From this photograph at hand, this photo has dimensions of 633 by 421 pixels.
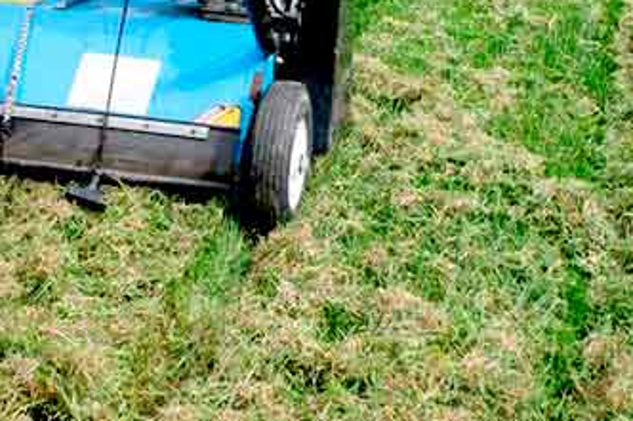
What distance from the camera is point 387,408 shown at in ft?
9.85

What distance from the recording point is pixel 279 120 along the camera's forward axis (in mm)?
3683

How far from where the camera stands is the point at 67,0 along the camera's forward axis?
4124mm

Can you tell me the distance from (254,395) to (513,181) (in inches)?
64.5

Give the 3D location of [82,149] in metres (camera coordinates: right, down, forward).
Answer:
(-0.69, -0.18, 3.79)

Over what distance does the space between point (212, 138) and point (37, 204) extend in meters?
0.55

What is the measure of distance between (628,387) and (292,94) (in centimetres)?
129

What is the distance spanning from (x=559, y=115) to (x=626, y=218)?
954mm

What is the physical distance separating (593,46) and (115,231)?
120 inches

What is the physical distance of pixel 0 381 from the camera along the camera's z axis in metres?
2.91

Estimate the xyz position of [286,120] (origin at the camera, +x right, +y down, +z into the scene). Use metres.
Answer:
(-0.09, -0.26, 3.69)

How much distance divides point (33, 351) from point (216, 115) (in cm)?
102

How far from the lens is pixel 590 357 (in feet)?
10.9

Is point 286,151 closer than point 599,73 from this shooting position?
Yes

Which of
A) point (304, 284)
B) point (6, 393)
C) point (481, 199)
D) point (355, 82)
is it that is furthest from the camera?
point (355, 82)

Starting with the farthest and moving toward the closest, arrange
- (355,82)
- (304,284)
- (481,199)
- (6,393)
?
(355,82) > (481,199) > (304,284) > (6,393)

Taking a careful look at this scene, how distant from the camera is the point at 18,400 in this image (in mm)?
2877

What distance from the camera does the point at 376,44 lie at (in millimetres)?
5659

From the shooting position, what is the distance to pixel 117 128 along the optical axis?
3.77 metres

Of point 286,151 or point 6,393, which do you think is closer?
point 6,393

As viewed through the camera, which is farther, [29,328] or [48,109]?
[48,109]

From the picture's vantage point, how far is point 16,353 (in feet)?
10.0

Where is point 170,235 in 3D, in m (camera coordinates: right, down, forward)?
(-0.42, 0.07, 3.69)
